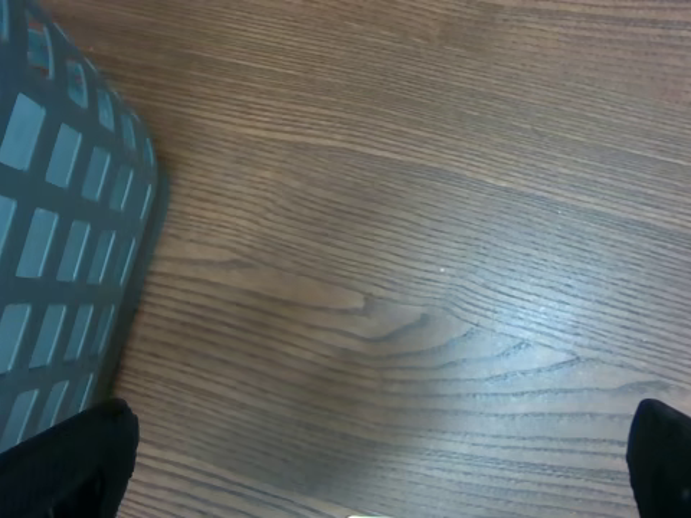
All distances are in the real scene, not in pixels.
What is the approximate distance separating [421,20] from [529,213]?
0.483 feet

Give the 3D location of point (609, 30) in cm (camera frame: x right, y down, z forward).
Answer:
(17.4, -15.0, 29.5)

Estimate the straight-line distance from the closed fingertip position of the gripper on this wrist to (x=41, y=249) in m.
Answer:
0.16

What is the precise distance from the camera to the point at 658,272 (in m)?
0.27

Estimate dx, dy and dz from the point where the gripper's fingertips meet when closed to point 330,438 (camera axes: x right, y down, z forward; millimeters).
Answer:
(-14, 73, 184)

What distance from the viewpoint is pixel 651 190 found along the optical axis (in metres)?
0.28

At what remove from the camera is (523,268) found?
280 mm

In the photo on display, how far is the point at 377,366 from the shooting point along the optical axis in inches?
11.08

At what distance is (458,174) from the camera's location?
29.2 cm

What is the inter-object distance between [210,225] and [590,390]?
25.4 centimetres

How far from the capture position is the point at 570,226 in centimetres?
28.1

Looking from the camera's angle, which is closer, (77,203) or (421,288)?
(77,203)

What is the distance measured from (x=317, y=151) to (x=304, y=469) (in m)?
0.20

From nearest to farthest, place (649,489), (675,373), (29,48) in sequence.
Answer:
1. (649,489)
2. (29,48)
3. (675,373)

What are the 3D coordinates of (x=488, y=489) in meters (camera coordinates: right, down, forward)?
(0.084, 0.135, 0.266)

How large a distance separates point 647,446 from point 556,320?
8.07 inches

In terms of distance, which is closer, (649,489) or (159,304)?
(649,489)

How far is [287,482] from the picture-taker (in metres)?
0.28

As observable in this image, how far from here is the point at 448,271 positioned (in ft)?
0.93

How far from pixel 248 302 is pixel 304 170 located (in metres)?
0.09

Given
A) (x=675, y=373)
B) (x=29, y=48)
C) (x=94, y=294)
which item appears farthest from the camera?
(x=675, y=373)

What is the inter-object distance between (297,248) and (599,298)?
0.19 meters

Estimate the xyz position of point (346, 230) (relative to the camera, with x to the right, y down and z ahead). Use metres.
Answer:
(0.001, -0.018, 0.294)

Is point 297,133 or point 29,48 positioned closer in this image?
point 29,48

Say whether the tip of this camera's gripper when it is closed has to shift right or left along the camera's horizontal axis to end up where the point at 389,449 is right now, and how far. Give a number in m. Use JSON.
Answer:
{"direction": "right", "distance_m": 0.021}

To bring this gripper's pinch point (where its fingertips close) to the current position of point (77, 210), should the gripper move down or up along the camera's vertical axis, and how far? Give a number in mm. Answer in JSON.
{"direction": "up", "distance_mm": 54}

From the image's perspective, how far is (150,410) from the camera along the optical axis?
11.47 inches
